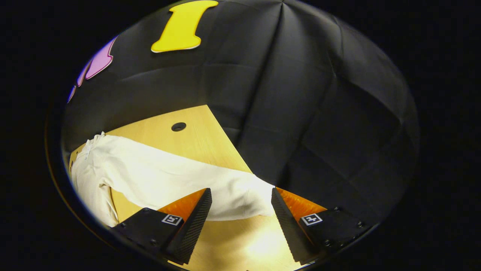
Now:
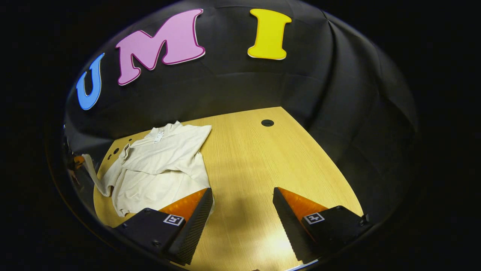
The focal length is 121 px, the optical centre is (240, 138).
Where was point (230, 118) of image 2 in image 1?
[143, 124]
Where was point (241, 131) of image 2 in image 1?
[144, 138]
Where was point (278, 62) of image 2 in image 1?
[191, 52]
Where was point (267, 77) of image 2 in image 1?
[177, 72]
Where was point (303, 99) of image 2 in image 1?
[231, 93]
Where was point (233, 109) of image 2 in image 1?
[147, 113]
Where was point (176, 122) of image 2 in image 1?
[102, 132]
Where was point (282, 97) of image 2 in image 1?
[202, 93]
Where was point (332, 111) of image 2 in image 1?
[270, 103]
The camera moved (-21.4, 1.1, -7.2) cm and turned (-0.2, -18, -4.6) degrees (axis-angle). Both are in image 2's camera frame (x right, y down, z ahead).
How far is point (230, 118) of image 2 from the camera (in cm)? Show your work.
Same point in image 1: (143, 124)
Lens distortion: too large to triangulate
Depth by eye ≈ 56.2 cm
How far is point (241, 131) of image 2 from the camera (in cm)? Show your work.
Same point in image 1: (144, 138)
Lens distortion: too large to triangulate
Depth by eye ≈ 47.8 cm
